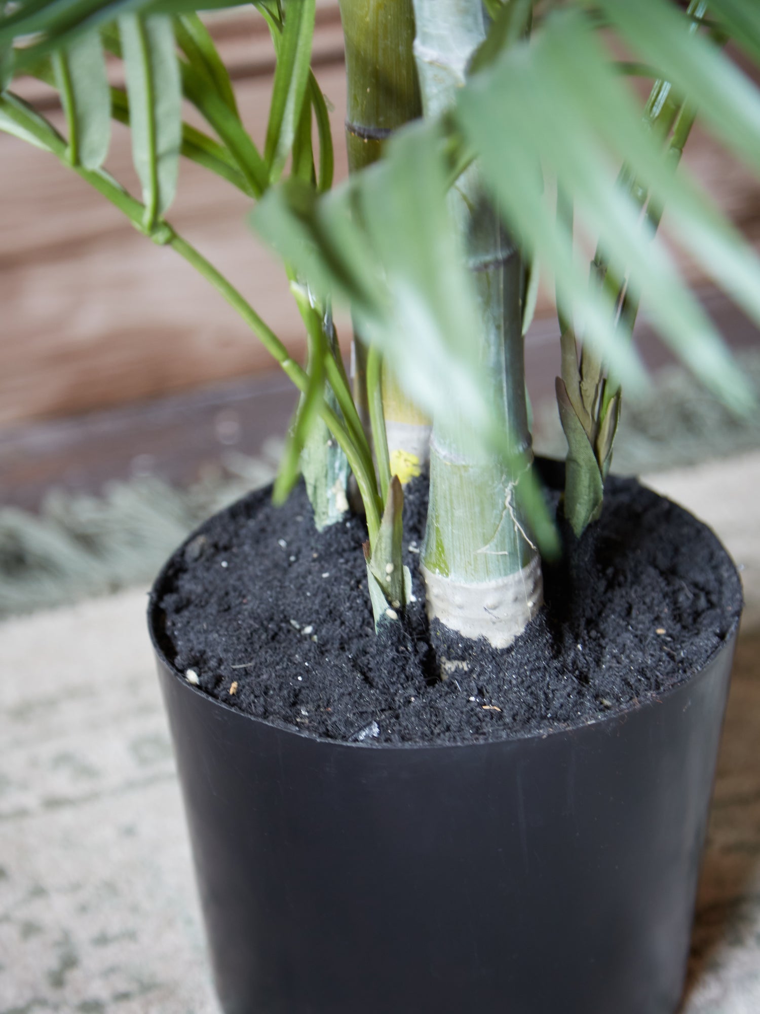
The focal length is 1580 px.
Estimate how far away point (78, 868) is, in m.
0.632
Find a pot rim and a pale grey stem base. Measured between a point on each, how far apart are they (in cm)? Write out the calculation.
Pot rim: at (366, 743), depth ≈ 43.5 cm
Pale grey stem base: at (486, 603), depth ≈ 46.3 cm
Offset in the image plane ≈ 5.1 cm
Depth offset = 46.3 − 43.5 = 2.8 cm
Straight-line distance = √(offset in the image plane² + depth offset²) = √(5.1² + 2.8²) = 5.8 cm
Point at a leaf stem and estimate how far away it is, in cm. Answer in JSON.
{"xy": [377, 418], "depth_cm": 45.0}
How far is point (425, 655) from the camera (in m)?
0.482
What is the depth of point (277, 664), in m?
0.479
